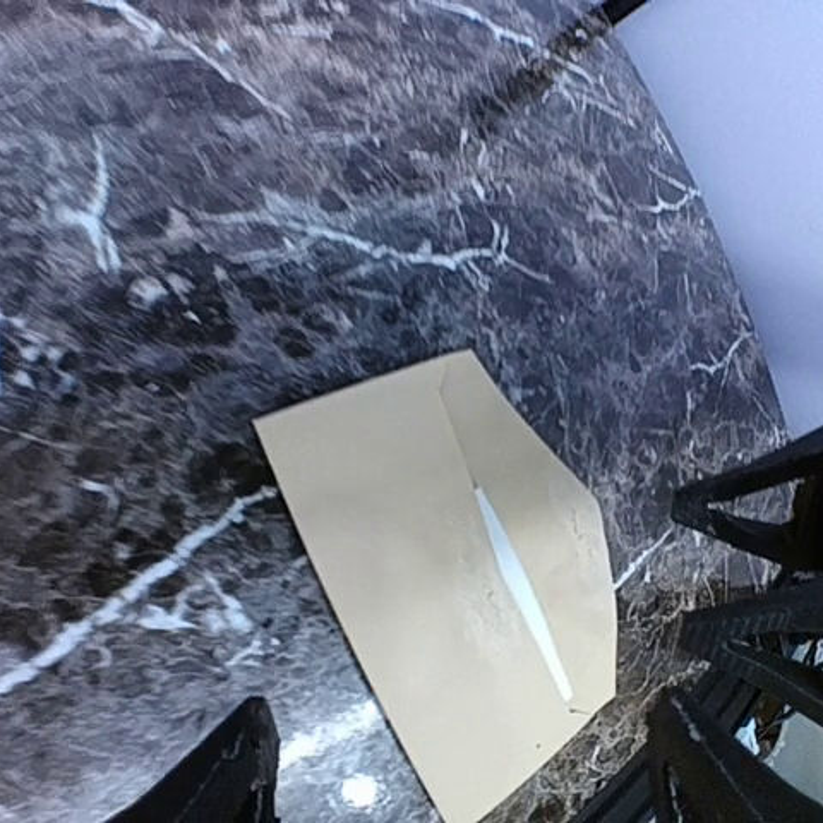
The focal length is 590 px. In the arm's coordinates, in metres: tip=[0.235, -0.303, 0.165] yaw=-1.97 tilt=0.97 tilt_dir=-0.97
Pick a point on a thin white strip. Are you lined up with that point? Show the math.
Thin white strip: pixel (513, 573)
Spot straight below the gripper: (227, 661)
Gap right in the picture ~ 0.137 m
Gap up in the picture ~ 0.041 m
Picture right, in the arm's axes = (cos(yaw), sin(yaw)) = (cos(-1.97), sin(-1.97)) = (-0.389, -0.921)
Picture up, in the arm's axes = (-sin(yaw), cos(yaw)) = (0.921, -0.389)
Move = gap right * picture right + gap up * picture up = 0.137 * (-0.389, -0.921) + 0.041 * (0.921, -0.389) = (-0.016, -0.142) m
Goal = tip + move = (0.235, -0.303) + (-0.016, -0.142) = (0.219, -0.445) m
Length of the move = sqrt((-0.016)**2 + (-0.142)**2) = 0.143 m
Lined up (within 0.02 m)? 0.143 >= 0.02, so no
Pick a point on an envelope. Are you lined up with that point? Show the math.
Envelope: pixel (456, 544)
Spot straight below the gripper: (227, 661)
Gap right in the picture ~ 0.101 m
Gap up in the picture ~ 0.054 m
Picture right, in the arm's axes = (cos(yaw), sin(yaw)) = (cos(-1.97), sin(-1.97)) = (-0.389, -0.921)
Picture up, in the arm's axes = (-sin(yaw), cos(yaw)) = (0.921, -0.389)
Move = gap right * picture right + gap up * picture up = 0.101 * (-0.389, -0.921) + 0.054 * (0.921, -0.389) = (0.010, -0.114) m
Goal = tip + move = (0.235, -0.303) + (0.010, -0.114) = (0.245, -0.417) m
Length of the move = sqrt(0.010**2 + (-0.114)**2) = 0.114 m
Lined up (within 0.02 m)? 0.114 >= 0.02, so no
